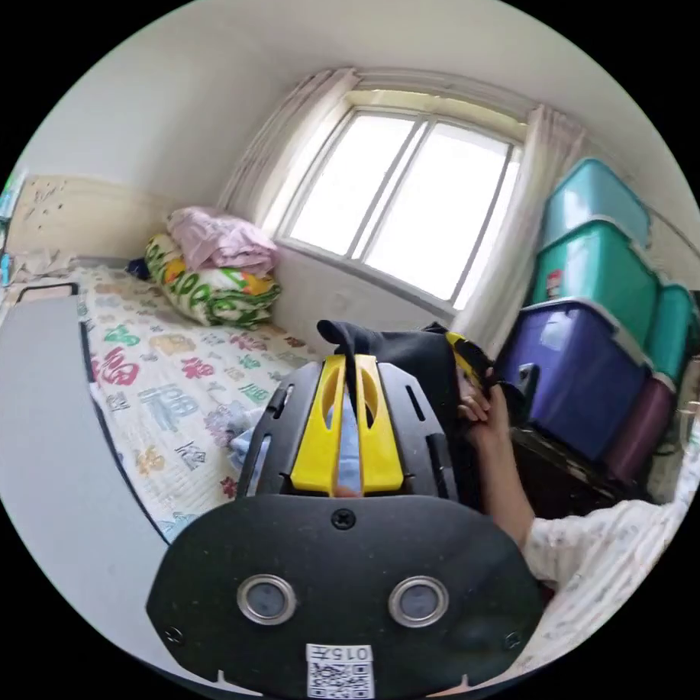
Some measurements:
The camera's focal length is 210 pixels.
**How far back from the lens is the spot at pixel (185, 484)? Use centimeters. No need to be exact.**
39

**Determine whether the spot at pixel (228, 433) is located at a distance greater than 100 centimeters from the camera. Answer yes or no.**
no

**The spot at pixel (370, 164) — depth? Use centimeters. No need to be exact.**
174

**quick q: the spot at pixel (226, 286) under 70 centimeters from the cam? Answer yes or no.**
no

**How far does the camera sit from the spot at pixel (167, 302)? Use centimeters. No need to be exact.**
129

